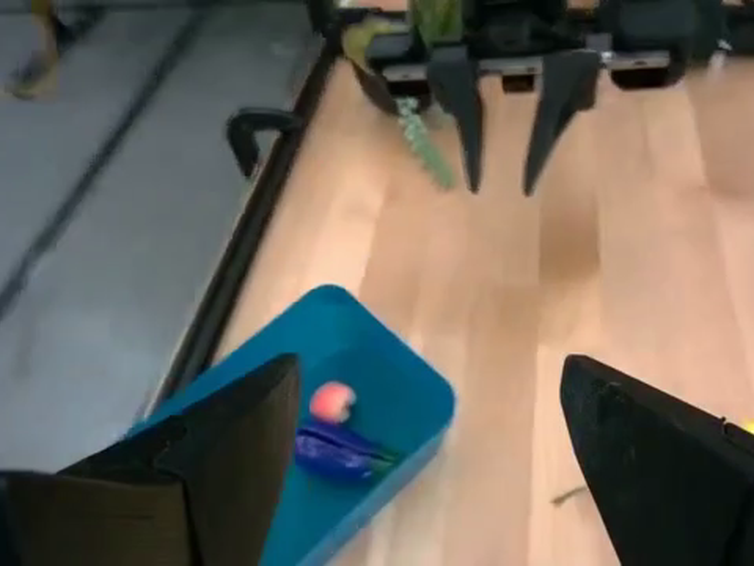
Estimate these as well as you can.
(1) From the tips of the fingers, how far forward along the approach axis is the grey-green leafy sprig at (423, 132)?
Solution: 41.5cm.
(2) quick one: wrist camera frame, up or down for the fingers to point at the grey-green leafy sprig at (423, 132)
Solution: Up.
